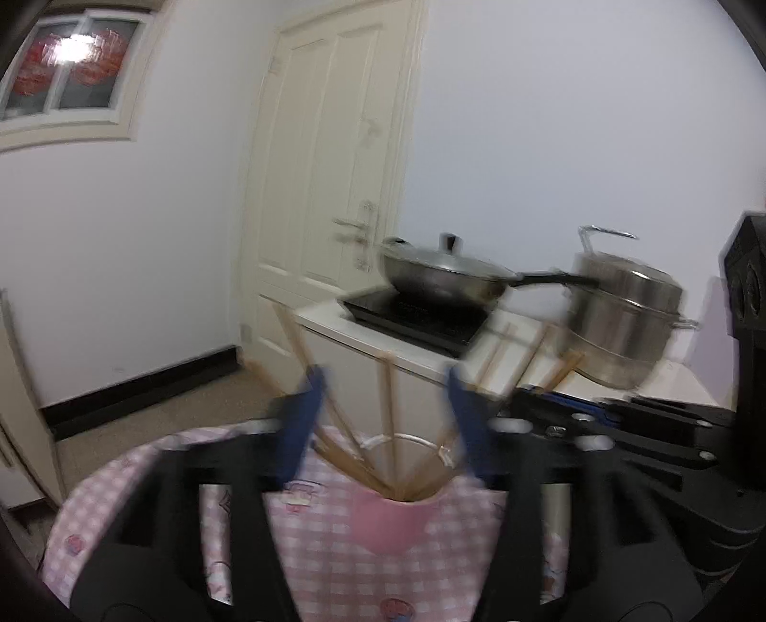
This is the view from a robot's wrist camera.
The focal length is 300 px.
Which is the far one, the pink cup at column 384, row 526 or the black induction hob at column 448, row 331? The black induction hob.
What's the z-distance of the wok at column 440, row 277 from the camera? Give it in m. Roughly 0.550 metres.
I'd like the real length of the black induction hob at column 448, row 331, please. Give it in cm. Roughly 26.2 centimetres.
